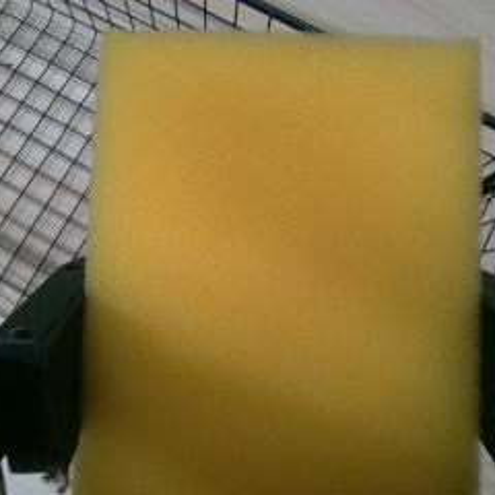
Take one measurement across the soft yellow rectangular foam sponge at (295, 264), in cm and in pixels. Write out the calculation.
True span ≈ 6.6 cm
Edge pixels: (87, 263), (476, 266)
Span in pixels = sqrt((476 - 87)^2 + (266 - 263)^2) = 389 px
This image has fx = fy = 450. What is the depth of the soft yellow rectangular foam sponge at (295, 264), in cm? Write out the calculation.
Depth = focal length * true span / span in pixels = 450 * 6.6 / 389 = 7.6 cm
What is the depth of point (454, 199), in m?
0.074
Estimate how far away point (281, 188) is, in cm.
7.4
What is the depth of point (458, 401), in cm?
7.4
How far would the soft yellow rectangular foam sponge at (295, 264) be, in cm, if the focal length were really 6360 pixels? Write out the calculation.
Depth = focal length * true span / span in pixels = 6360 * 6.6 / 389 = 107.9 cm
